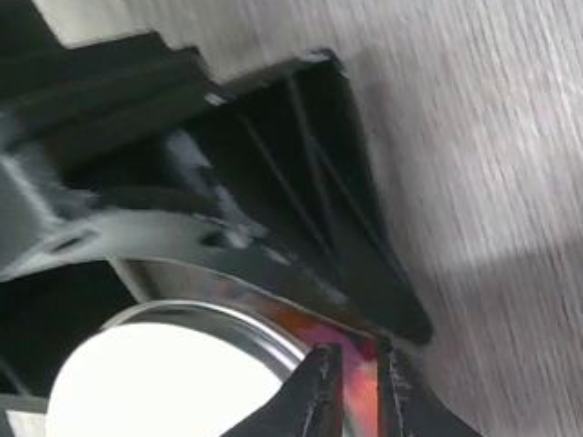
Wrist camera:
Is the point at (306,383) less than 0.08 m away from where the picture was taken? No
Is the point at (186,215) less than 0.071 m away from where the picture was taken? No
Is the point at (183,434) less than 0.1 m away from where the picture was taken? No
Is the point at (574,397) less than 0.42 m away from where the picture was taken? Yes
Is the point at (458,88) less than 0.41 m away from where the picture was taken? Yes
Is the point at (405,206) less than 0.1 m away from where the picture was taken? No
